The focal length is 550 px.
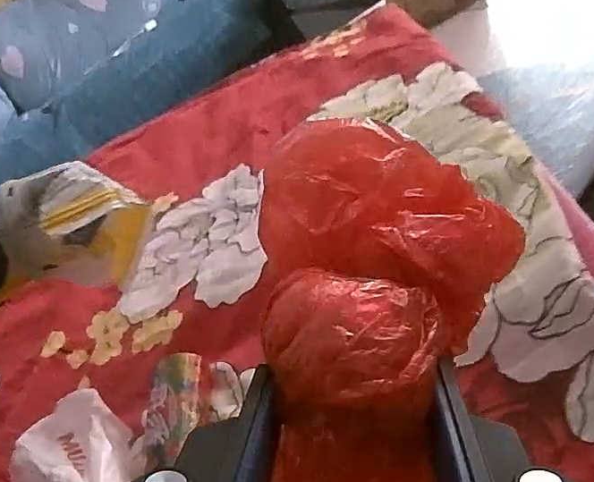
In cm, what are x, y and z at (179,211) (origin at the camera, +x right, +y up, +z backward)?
(-9.7, 2.4, -44.6)

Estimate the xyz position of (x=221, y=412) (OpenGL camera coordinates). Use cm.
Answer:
(-3.8, -8.5, -26.4)

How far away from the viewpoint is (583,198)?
1.545 ft

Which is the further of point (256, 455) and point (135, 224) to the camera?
point (135, 224)

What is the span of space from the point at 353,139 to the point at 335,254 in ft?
0.106

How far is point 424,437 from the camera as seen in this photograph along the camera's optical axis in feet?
0.338

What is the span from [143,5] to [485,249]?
2734 mm

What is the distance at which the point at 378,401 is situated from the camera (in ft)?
0.329

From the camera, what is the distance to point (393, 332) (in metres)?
0.107

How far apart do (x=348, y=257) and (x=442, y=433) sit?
0.158ft

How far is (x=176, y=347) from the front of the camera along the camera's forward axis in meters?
0.313

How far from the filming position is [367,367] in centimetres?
10.2

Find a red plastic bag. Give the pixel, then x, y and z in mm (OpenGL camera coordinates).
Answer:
[371, 299], at (15, -12, -112)

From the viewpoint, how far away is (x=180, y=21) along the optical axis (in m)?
2.075

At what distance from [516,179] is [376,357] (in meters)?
0.210

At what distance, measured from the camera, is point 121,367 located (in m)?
0.325

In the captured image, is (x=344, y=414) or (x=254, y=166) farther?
(x=254, y=166)

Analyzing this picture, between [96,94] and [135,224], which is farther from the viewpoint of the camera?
[96,94]
